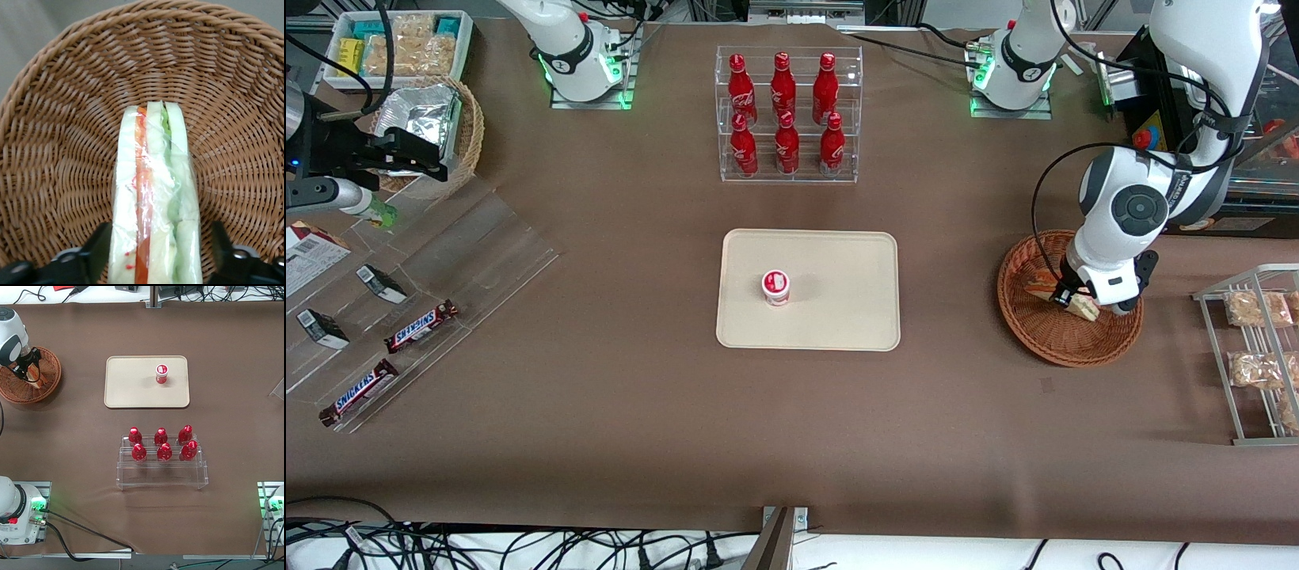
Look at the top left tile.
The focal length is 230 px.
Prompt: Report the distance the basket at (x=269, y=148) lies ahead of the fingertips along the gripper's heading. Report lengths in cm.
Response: 5 centimeters

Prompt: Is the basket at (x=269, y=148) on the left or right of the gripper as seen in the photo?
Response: Right

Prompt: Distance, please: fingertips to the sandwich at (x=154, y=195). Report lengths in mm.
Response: 42 millimeters

